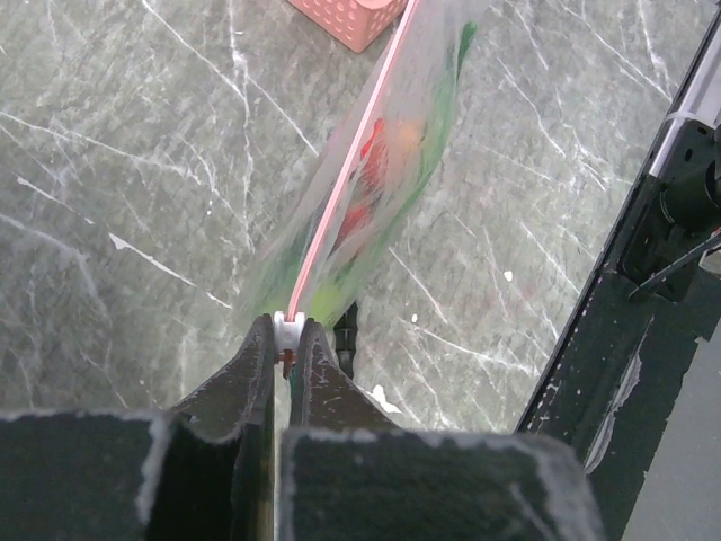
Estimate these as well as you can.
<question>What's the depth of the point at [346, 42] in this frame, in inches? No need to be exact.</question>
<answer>21 inches.</answer>
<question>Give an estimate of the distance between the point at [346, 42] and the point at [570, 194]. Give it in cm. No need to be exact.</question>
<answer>My estimate is 29 centimetres.</answer>
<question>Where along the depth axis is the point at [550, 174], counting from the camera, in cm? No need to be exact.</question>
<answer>The camera is 53 centimetres from the point at [550, 174].</answer>
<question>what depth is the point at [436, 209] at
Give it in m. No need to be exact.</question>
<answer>That's 0.51 metres.</answer>
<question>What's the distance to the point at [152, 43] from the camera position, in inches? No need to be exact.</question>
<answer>Estimated at 20 inches.</answer>
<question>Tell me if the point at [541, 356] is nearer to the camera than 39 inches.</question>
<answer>Yes</answer>
